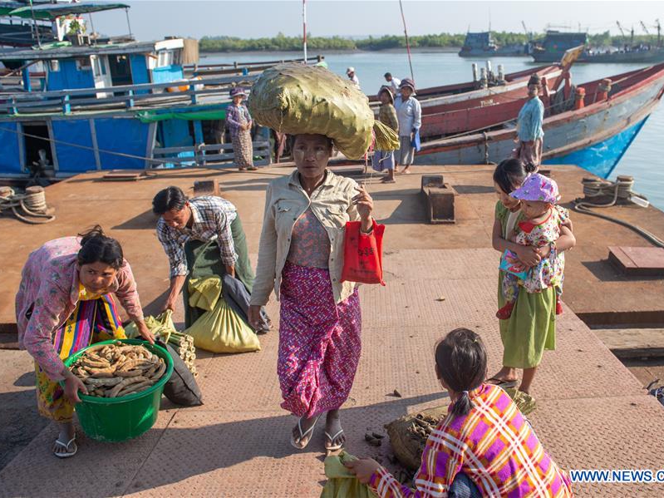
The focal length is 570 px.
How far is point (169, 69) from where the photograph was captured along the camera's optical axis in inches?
551

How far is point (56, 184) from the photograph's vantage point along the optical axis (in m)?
10.3

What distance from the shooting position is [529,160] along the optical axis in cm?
865

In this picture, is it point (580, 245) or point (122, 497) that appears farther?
point (580, 245)

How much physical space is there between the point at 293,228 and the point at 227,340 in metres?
1.54

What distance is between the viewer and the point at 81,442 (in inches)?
122

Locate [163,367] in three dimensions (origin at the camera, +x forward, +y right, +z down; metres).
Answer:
(3.11, -0.93, 0.66)

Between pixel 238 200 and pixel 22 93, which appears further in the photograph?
pixel 22 93

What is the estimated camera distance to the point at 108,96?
1301 centimetres

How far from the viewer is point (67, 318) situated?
293 centimetres

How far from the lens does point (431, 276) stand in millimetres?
5341

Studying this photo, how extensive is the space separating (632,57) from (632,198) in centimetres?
5237

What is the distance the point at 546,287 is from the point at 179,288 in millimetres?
2348

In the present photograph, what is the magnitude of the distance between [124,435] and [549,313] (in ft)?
7.89

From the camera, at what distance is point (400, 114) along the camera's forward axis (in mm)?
9402

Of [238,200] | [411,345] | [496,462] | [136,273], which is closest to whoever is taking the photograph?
[496,462]

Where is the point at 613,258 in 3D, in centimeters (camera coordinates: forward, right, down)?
(570, 282, 9)

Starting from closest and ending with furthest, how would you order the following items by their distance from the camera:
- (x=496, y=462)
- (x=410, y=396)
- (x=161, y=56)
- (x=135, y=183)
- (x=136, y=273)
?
(x=496, y=462) → (x=410, y=396) → (x=136, y=273) → (x=135, y=183) → (x=161, y=56)

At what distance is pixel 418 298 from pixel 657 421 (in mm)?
2130

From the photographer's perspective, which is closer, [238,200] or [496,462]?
[496,462]

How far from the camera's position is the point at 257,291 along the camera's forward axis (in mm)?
2981

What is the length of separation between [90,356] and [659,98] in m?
15.3

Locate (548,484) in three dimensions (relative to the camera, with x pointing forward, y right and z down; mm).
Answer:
(1907, 726, 790)
